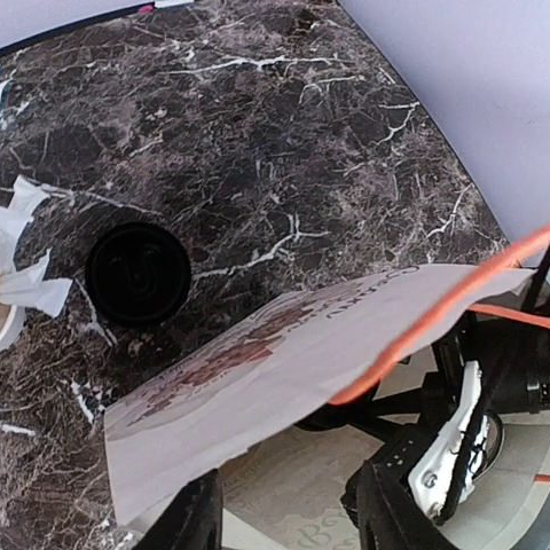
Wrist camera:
**Question:** In which direction and by how much should the end effector translate sideways to align with the black lid at (139, 268)?
**Answer:** 12.7 cm to the left.

**Question:** How far past the fingertips, in the pointing direction, is the black lid at (139, 268)?
**Answer:** 23.7 cm from the fingertips.

